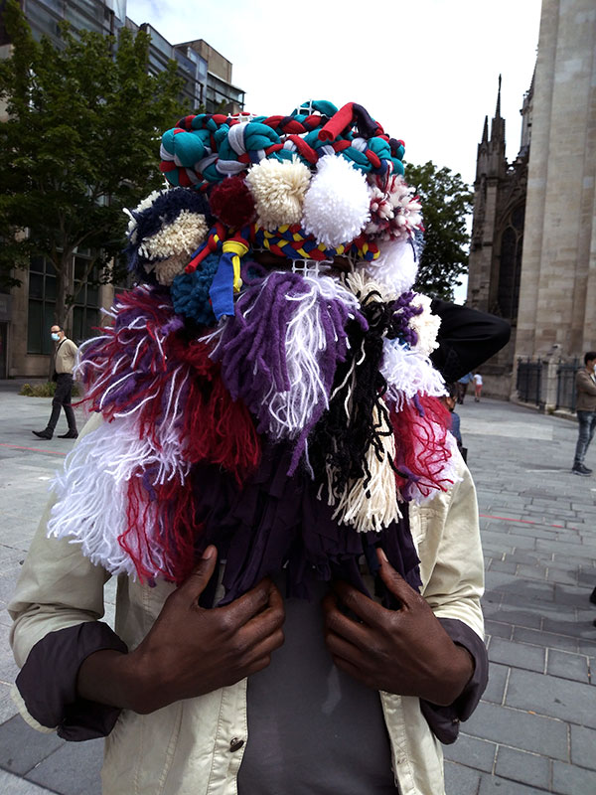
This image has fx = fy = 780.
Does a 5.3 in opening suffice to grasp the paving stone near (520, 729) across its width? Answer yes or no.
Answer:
No
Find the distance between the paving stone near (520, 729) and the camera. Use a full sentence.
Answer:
From the lens, the paving stone near (520, 729) is about 354.8 cm away.
